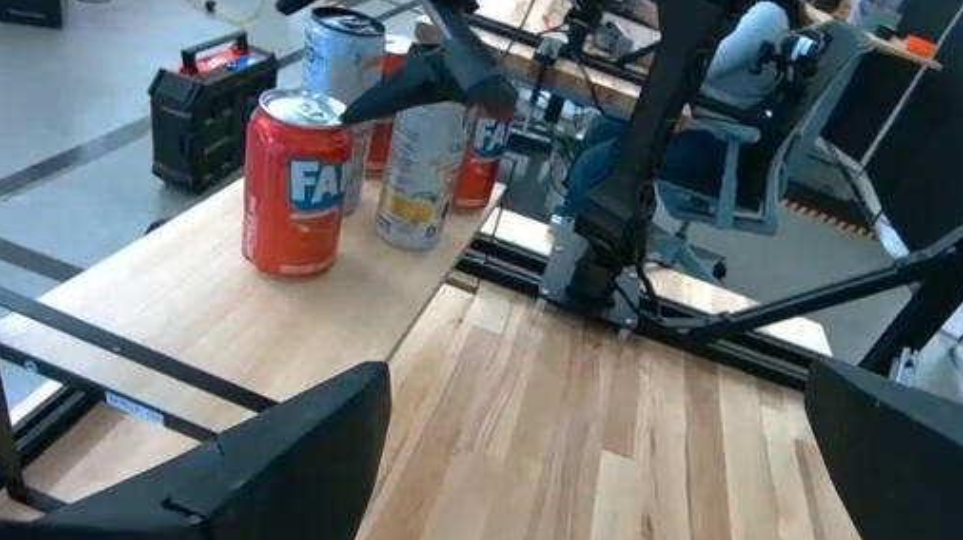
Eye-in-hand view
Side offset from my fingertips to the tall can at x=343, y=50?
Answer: Taken left-right from the claw, the tall can at x=343, y=50 is located 16 cm left.
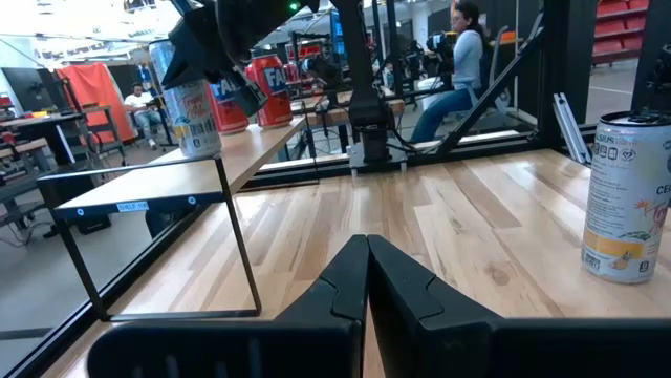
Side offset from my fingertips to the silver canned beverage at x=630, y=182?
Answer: Taken left-right from the claw, the silver canned beverage at x=630, y=182 is located 24 cm right.
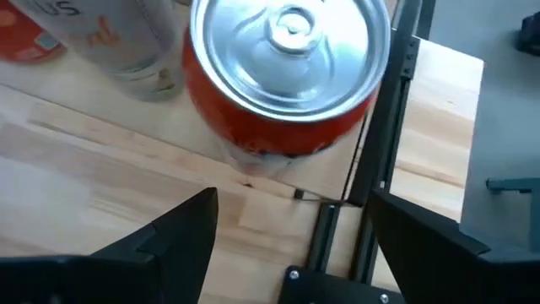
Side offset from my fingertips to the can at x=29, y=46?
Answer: Taken left-right from the claw, the can at x=29, y=46 is located 16 cm left.
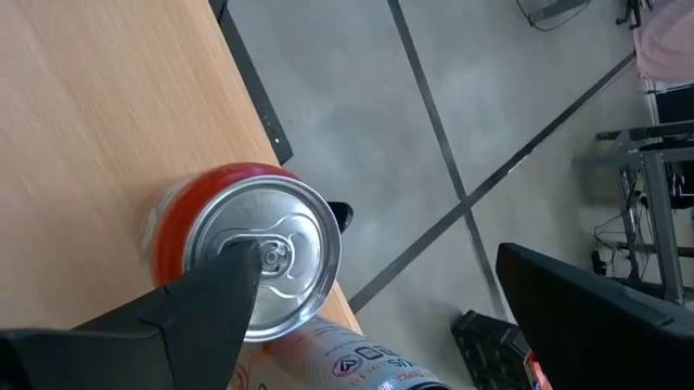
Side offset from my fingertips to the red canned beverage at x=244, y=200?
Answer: Taken left-right from the claw, the red canned beverage at x=244, y=200 is located 5 cm left.
